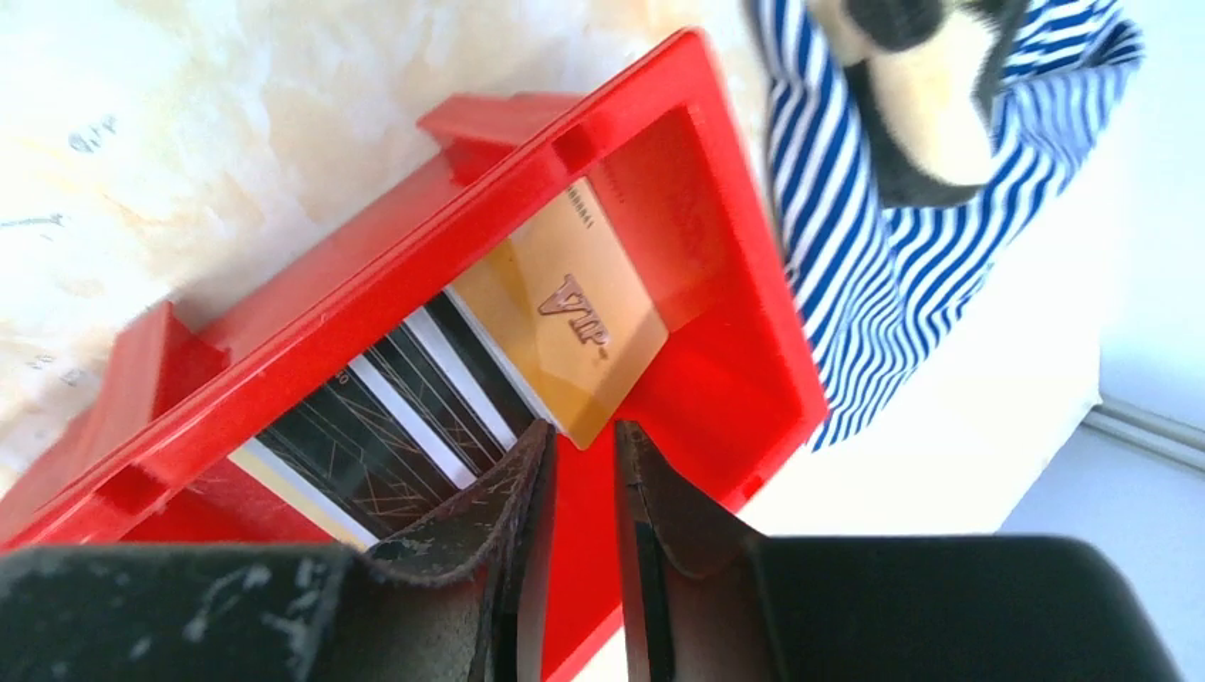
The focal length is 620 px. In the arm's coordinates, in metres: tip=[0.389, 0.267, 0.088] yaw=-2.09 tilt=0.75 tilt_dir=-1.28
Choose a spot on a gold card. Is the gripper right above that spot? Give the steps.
Gold card: at (554, 301)
Where the gripper would land: (501, 364)
Gap right in the picture ≈ 0.019 m
Gap up in the picture ≈ 0.018 m
Picture right, in the arm's axes = (cos(yaw), sin(yaw)) = (cos(-2.09), sin(-2.09)) = (-0.496, -0.868)
Picture up, in the arm's axes = (-sin(yaw), cos(yaw)) = (0.868, -0.496)
Move = gap right × picture right + gap up × picture up = 0.019 × (-0.496, -0.868) + 0.018 × (0.868, -0.496) = (0.006, -0.025) m
New position = tip + move = (0.389, 0.267) + (0.006, -0.025) = (0.395, 0.242) m
Length of the move = √(0.006² + (-0.025)²) = 0.026 m
Lined up (within 0.02 m)? 0.026 ≥ 0.02, so no
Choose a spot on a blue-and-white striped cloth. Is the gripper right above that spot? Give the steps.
Blue-and-white striped cloth: at (888, 266)
Where the gripper would land: (501, 364)
Gap right in the picture ≈ 0.163 m
Gap up in the picture ≈ 0.016 m
Picture right, in the arm's axes = (cos(yaw), sin(yaw)) = (cos(-2.09), sin(-2.09)) = (-0.496, -0.868)
Picture up, in the arm's axes = (-sin(yaw), cos(yaw)) = (0.868, -0.496)
Move = gap right × picture right + gap up × picture up = 0.163 × (-0.496, -0.868) + 0.016 × (0.868, -0.496) = (-0.067, -0.149) m
New position = tip + move = (0.389, 0.267) + (-0.067, -0.149) = (0.322, 0.118) m
Length of the move = √((-0.067)² + (-0.149)²) = 0.163 m
Lined up (within 0.02 m)? 0.163 ≥ 0.02, so no
